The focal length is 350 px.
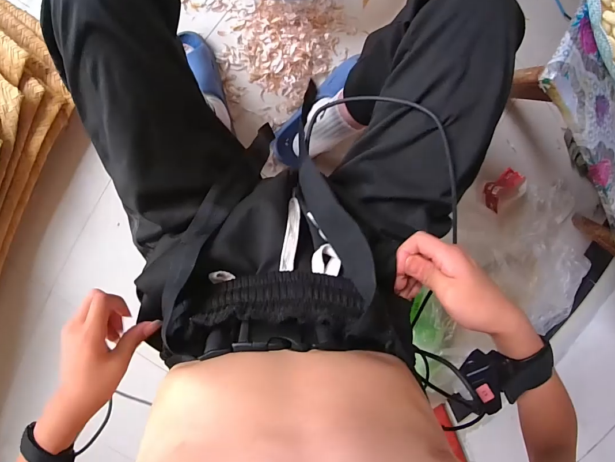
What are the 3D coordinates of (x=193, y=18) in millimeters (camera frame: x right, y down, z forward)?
(-204, -410, 566)

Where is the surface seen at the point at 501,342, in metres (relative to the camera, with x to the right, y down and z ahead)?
(0.176, 0.098, 0.269)

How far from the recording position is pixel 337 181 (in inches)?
15.19

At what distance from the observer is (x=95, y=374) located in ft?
0.77

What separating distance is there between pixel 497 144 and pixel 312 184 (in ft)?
1.97

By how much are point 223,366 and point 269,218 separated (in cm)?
13.8

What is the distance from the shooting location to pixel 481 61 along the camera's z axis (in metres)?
0.29

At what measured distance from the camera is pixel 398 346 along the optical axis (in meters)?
0.29

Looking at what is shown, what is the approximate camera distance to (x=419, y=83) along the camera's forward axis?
13.07 inches

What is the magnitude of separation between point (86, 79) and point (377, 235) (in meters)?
0.31

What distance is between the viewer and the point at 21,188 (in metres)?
0.57

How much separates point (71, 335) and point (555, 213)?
3.395 ft

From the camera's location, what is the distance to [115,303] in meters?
0.28

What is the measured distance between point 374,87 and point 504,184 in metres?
0.48

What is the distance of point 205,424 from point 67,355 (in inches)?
5.42

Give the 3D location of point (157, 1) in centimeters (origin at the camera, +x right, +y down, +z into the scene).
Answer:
(-14.2, -23.5, 28.0)

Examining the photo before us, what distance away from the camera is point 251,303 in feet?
0.90

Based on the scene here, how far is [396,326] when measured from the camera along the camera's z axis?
294mm
